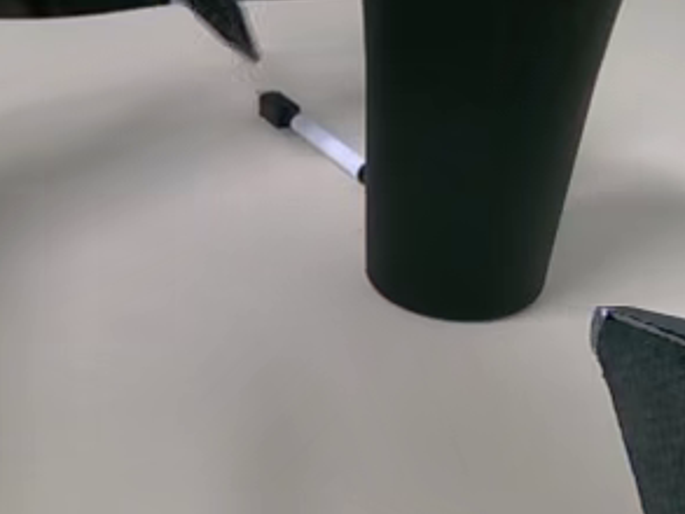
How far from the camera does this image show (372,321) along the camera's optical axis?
1.019 feet

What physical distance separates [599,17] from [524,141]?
3.7 cm

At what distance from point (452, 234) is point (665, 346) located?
0.641 ft

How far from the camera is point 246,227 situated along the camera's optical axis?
367mm

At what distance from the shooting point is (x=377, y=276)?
31.5cm

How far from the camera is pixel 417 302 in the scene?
30.6 centimetres

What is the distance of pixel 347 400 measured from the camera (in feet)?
0.889

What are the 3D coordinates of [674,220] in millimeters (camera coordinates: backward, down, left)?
(-380, -13, -125)

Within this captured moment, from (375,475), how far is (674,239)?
0.587 ft

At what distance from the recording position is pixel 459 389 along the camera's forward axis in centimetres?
27.8

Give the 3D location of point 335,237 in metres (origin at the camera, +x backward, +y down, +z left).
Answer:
(-0.360, -0.007, 0.003)

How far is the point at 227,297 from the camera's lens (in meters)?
0.320

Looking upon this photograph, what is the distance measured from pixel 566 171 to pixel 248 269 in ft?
0.374

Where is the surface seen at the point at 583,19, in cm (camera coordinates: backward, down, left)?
(-25.8, -6.2, -6.2)

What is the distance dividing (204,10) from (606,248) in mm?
197

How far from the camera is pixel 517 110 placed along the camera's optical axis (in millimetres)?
267

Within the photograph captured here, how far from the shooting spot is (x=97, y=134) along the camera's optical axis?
1.498ft

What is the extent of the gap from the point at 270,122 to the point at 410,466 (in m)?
0.252
